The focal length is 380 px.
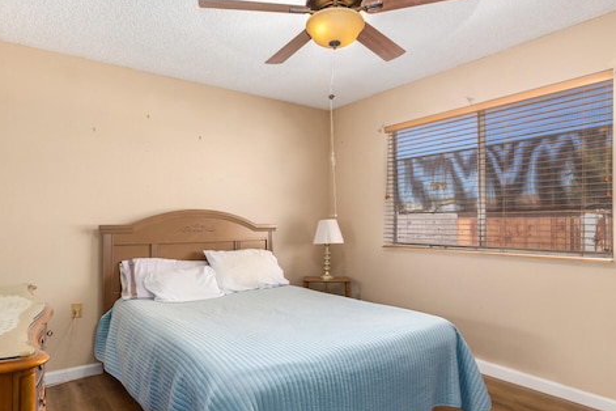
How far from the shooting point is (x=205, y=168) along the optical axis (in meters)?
3.53

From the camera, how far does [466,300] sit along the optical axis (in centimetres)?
314

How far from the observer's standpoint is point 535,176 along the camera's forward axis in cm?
283

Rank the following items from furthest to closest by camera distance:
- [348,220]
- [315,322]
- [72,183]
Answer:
[348,220] → [72,183] → [315,322]

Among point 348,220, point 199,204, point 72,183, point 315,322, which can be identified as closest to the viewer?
point 315,322

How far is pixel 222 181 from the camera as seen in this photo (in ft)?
11.9

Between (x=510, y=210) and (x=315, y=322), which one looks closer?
(x=315, y=322)

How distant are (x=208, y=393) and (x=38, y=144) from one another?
2.37 meters

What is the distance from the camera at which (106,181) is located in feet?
9.79

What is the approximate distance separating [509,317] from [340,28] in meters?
2.38

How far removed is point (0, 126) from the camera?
259 cm

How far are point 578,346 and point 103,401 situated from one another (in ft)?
10.4

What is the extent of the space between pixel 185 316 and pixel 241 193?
1663mm

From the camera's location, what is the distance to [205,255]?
3.28m

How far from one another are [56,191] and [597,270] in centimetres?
375

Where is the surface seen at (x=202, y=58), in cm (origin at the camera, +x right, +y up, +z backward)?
(-83, 114, -299)

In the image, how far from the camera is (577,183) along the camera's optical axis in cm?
264

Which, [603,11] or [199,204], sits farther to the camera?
[199,204]

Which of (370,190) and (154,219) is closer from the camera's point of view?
(154,219)

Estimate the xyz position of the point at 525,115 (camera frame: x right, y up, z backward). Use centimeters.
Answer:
(157, 64, -290)

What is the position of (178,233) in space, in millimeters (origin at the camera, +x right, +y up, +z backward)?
(-1125, -247, -3249)

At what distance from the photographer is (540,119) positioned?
9.25ft

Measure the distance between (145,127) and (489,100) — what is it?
2774mm
